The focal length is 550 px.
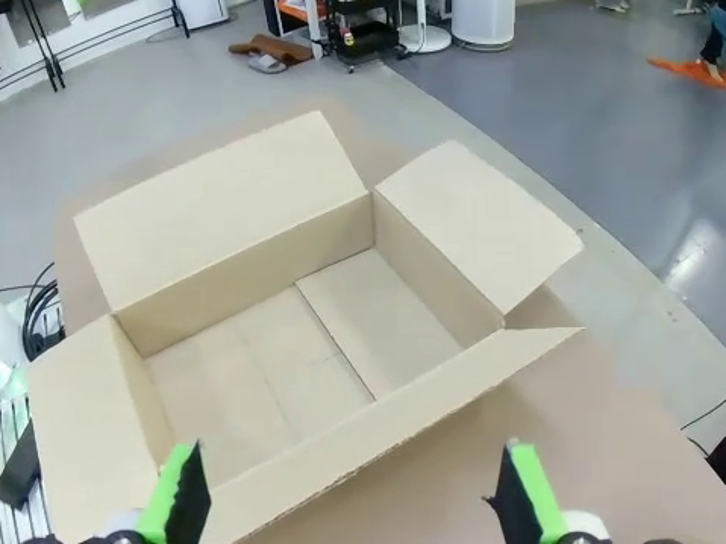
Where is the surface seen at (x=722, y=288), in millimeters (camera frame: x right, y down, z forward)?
(1377, 43, 1753)

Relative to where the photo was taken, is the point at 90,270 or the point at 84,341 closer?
the point at 84,341

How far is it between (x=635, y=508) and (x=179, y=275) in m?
0.563

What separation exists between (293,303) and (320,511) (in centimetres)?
27.1

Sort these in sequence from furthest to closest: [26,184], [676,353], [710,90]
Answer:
[710,90]
[26,184]
[676,353]

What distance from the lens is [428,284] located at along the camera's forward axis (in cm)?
63.9

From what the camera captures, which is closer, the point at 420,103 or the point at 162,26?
the point at 420,103

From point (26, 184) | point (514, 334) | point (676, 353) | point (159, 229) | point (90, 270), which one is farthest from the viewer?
point (26, 184)

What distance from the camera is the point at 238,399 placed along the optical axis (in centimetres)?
59.1

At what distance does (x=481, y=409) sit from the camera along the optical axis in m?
0.570

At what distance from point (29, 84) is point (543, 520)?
170.06 inches

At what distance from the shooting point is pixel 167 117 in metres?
2.762

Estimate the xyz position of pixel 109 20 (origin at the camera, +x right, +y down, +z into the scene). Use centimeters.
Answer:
(-182.1, -189.2, 338.9)

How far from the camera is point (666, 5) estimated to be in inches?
148.89

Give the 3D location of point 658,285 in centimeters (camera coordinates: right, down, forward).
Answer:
(108.3, 3.6, 177.9)

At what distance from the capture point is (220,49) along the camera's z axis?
334.4 centimetres

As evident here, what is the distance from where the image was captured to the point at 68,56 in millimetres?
3386

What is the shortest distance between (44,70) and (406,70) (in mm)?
2633

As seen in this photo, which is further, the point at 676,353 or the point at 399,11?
the point at 399,11

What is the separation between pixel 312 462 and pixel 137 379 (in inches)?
9.76

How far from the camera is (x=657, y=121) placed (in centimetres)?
250.9

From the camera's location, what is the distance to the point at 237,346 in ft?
2.109

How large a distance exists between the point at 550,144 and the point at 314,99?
165.5cm
